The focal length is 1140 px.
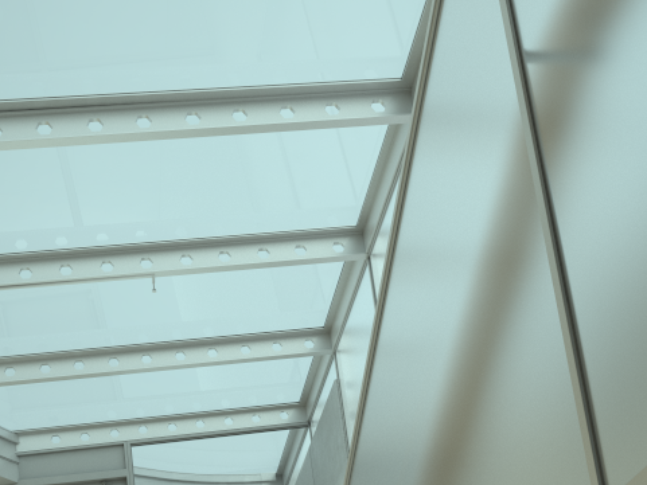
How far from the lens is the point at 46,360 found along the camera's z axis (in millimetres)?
10422

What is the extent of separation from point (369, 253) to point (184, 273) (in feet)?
4.75

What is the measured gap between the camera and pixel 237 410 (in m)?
12.2

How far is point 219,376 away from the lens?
37.6 feet

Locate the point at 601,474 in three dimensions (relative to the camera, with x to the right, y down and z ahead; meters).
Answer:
(0.32, 0.26, 1.31)

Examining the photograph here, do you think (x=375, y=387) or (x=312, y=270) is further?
(x=312, y=270)

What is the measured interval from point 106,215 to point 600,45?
298 inches

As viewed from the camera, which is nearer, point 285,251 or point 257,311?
point 285,251

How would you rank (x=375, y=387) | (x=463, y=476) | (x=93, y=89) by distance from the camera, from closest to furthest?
1. (x=463, y=476)
2. (x=375, y=387)
3. (x=93, y=89)

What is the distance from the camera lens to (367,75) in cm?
795

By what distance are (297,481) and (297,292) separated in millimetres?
2639

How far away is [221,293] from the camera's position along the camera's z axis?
10016 millimetres

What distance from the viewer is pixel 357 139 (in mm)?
8502

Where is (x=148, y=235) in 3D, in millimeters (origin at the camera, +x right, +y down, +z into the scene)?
(-1308, -35, 9047)

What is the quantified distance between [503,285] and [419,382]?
18.9 inches

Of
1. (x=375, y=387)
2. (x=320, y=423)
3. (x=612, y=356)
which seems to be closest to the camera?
(x=612, y=356)

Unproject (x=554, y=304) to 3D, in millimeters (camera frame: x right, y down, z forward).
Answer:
(288, 74, 1472)

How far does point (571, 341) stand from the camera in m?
1.40

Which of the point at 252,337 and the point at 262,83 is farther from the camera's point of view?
the point at 252,337

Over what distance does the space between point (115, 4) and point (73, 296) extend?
3205 millimetres

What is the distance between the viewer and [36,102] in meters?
7.53

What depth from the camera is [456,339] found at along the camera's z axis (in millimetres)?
1874

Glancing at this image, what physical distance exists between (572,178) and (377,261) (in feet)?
25.4
